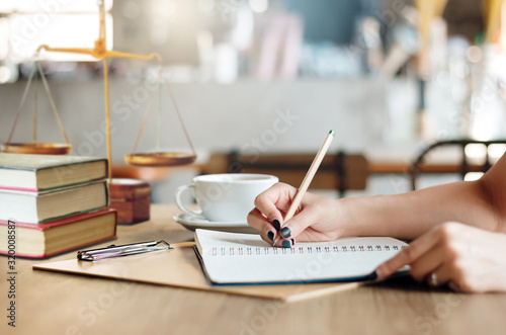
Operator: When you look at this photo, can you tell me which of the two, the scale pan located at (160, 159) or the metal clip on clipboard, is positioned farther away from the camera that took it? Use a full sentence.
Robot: In terms of distance to the camera, between the scale pan located at (160, 159) and the metal clip on clipboard the larger belongs to the scale pan.
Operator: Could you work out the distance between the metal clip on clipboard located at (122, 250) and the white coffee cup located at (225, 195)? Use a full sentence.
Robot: The segment joining the metal clip on clipboard located at (122, 250) and the white coffee cup located at (225, 195) has a length of 6.1 in.
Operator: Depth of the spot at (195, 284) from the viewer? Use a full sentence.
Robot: The spot at (195, 284) sits 27.7 in from the camera.
